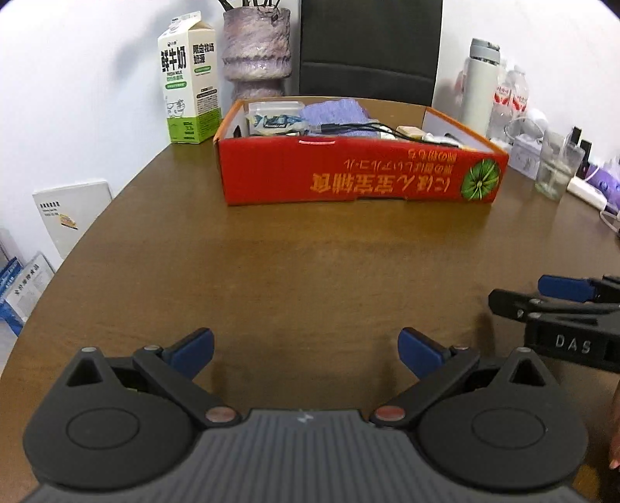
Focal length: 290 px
Tell me the distance between the camera and the purple cloth seen at x=334, y=112. I need it in m.
Somewhere near 0.352 meters.
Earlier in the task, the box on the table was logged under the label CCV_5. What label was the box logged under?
CCV_5
Between the purple cloth seen at x=334, y=112 and the bare brown desk seen at x=310, y=263, how far is it, in m?
Straight line: 0.241 meters.
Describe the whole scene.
A brown table stands against a white wall, with a red cardboard box of mixed items, including a purple cloth and black cables, near its far side. A green and white carton and a textured vase are behind the box on the left, while bottles, a glass and other small things are on the right. A dark gripper with blue pads fills the bottom of the view, and part of another one shows at the right edge.
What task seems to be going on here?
Two grippers are at a table with a box of mixed items, perhaps about to move things in or out of it, though the exact task isn't clear.
Guess how far the red box seen at x=360, y=174 is from the lens. I need it in m.
Approximately 0.267 meters.
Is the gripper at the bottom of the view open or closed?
Open, holding nothing
